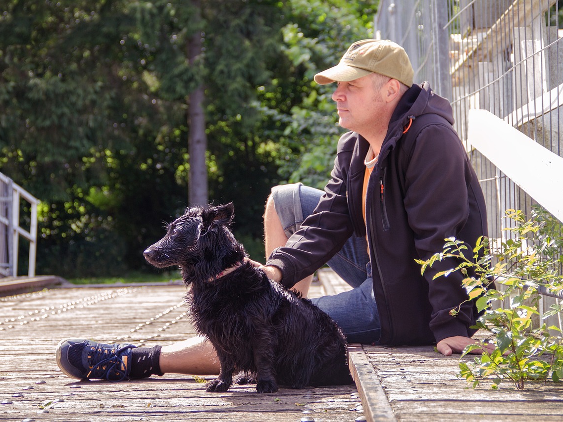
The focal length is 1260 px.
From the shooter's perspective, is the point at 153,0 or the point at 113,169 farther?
the point at 113,169

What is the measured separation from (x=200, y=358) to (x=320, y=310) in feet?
2.34

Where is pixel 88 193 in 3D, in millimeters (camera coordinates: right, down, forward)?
(-5046, -466, 32821)

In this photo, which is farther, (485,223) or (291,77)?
(291,77)

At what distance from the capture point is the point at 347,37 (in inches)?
713

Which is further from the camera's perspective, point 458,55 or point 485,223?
point 458,55

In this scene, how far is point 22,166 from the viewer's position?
2852cm

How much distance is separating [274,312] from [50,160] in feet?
75.5

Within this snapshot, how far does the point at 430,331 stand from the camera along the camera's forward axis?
4850mm

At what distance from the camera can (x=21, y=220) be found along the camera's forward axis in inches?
1184

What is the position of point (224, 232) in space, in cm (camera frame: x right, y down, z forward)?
(-21, 8, 453)

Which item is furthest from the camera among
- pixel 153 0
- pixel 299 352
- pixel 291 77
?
pixel 291 77

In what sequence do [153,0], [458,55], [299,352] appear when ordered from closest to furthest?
1. [299,352]
2. [458,55]
3. [153,0]

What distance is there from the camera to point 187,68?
2732 centimetres

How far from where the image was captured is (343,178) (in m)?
5.57

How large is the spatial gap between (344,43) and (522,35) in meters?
13.1

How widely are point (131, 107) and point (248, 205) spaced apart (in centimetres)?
504

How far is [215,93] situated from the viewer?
94.5 feet

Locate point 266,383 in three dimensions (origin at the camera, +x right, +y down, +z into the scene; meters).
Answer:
(-0.05, 0.63, 4.56)

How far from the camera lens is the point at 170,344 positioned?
22.5 ft

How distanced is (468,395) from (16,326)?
5.94m

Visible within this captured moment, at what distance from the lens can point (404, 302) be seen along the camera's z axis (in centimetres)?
477

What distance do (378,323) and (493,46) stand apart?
56.4 inches
